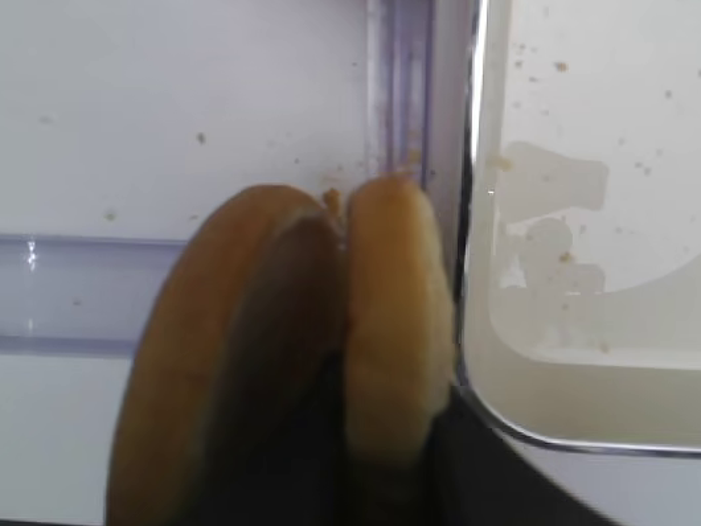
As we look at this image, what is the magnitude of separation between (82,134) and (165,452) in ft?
0.351

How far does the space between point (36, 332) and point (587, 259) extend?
15.3 centimetres

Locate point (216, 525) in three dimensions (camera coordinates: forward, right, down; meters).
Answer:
(0.066, -0.013, 0.026)

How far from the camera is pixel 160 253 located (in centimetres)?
17.7

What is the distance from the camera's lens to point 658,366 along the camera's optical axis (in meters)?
0.174

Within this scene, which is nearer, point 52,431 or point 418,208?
point 418,208

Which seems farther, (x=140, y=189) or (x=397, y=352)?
(x=140, y=189)

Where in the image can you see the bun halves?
(285,372)

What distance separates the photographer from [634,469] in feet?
0.618

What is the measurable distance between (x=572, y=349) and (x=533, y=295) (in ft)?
0.064

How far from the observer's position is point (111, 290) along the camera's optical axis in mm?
182

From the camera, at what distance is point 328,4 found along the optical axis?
15.0 cm

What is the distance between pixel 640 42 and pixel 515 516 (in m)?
0.120

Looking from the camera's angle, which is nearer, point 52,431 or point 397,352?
point 397,352

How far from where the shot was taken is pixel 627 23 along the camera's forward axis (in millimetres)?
144

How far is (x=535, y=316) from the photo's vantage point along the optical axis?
172 mm

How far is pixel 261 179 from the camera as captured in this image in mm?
167

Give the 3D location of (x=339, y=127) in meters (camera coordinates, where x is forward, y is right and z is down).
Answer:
(0.160, -0.003, -0.034)
